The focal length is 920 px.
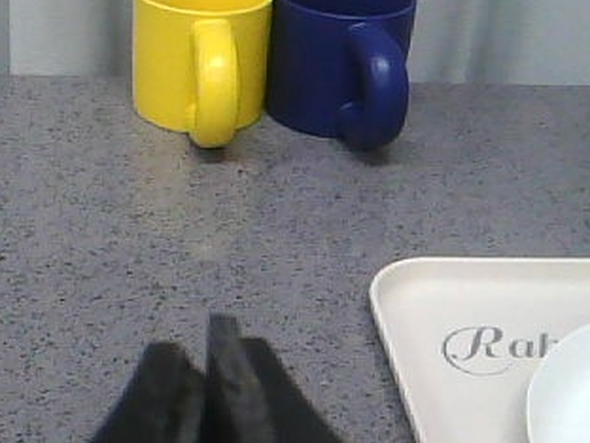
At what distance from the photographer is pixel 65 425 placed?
359mm

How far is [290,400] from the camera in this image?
0.332ft

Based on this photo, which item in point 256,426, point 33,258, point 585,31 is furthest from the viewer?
point 585,31

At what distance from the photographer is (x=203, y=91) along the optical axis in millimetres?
523

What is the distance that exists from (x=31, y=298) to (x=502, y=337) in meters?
0.216

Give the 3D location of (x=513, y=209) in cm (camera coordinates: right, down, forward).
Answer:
(12.2, -0.7, 53.9)

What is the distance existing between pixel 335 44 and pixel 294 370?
23.2cm

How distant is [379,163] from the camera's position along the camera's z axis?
571 millimetres

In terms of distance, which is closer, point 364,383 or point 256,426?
point 256,426

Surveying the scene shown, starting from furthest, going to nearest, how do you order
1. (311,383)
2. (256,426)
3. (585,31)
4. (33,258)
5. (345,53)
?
(585,31)
(345,53)
(33,258)
(311,383)
(256,426)

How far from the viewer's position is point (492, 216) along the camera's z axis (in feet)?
1.733

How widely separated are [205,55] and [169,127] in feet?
0.245

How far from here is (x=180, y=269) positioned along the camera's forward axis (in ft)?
1.497

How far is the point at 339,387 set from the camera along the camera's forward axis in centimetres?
39.5

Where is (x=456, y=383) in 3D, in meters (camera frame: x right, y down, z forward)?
(0.067, 0.068, 0.404)

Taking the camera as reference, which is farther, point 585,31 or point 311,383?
point 585,31

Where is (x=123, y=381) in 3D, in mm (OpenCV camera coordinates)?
(-71, 67, 384)

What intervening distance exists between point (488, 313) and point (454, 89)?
0.269 meters

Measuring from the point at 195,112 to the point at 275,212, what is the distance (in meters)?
0.079

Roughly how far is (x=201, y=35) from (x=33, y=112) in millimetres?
134

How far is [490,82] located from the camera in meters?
0.704

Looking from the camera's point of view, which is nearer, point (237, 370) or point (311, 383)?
point (237, 370)

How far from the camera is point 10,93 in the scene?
24.11 inches
